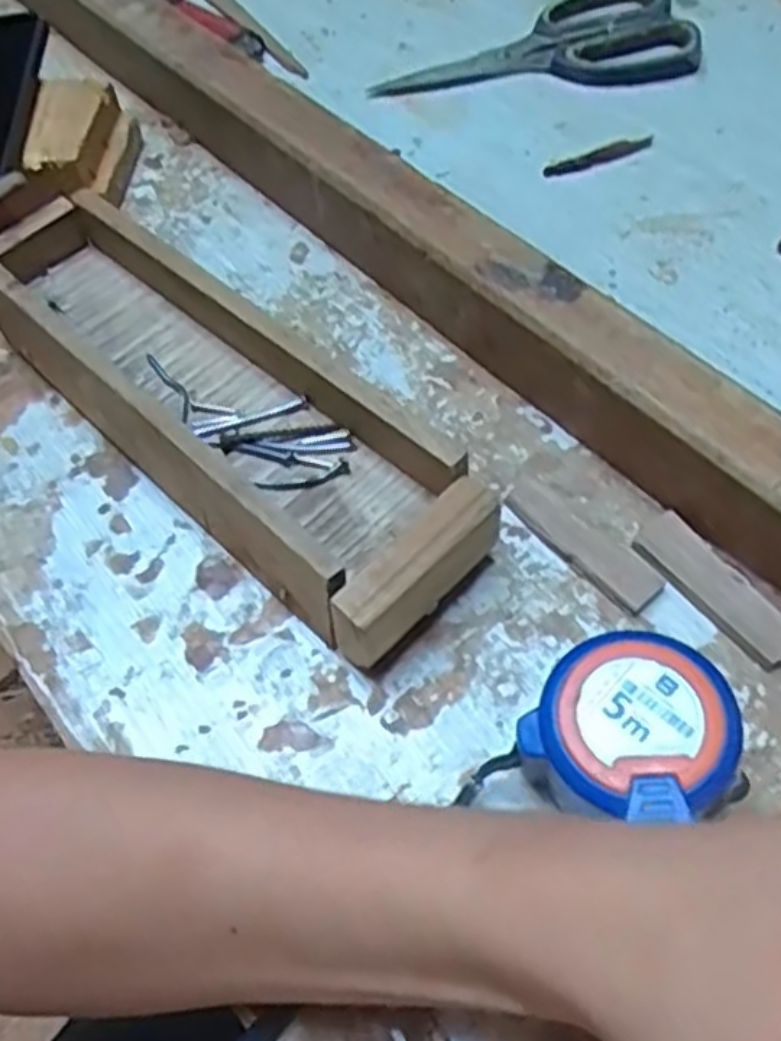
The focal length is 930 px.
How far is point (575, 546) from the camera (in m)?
0.358
